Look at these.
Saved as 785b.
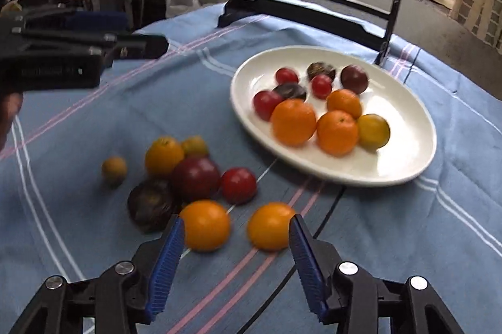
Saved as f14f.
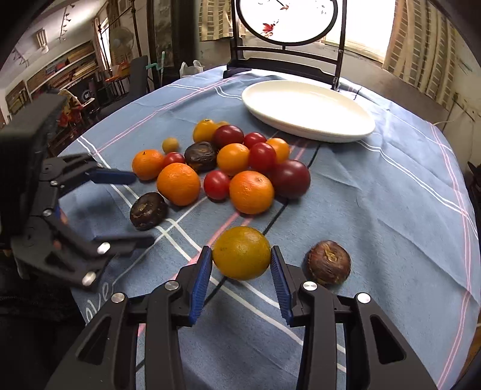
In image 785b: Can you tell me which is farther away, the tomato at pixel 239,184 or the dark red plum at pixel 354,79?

the dark red plum

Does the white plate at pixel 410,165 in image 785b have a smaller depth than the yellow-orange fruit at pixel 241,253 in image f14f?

no

